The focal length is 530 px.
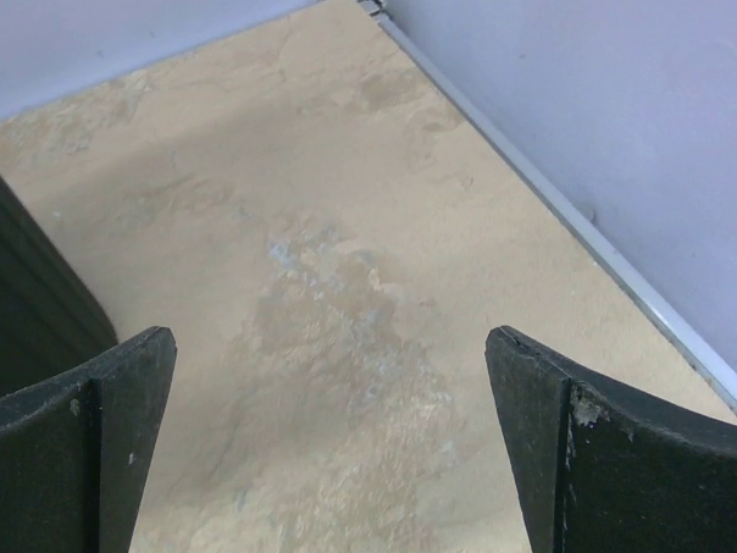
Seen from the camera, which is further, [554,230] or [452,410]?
[554,230]

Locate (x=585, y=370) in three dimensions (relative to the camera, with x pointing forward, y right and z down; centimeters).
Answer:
(11.3, 4.5, 2.0)

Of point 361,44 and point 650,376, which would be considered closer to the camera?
point 650,376

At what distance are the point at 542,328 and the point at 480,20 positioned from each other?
0.250 metres

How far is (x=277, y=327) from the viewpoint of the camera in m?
0.285

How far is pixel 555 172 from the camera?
0.380 metres

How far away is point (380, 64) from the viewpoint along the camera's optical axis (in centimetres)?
41.2

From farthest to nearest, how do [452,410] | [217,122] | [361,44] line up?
[361,44], [217,122], [452,410]

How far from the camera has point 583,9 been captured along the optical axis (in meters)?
0.302

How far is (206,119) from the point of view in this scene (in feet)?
1.302

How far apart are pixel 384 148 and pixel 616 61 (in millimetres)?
142

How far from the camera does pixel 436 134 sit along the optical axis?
1.181ft

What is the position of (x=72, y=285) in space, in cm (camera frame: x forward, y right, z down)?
(24.6, -14.4, 0.4)

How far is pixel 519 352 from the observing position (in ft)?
0.419

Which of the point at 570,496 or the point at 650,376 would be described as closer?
the point at 570,496

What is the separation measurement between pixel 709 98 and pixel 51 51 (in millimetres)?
485

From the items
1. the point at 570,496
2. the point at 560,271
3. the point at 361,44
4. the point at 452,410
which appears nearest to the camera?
the point at 570,496

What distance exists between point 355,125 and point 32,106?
0.956 feet

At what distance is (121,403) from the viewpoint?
4.34 inches

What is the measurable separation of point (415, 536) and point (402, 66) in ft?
1.078

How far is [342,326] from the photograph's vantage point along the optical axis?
282 mm

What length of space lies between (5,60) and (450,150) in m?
0.383

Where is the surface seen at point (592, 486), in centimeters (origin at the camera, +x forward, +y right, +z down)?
(9.3, 3.9, 3.6)
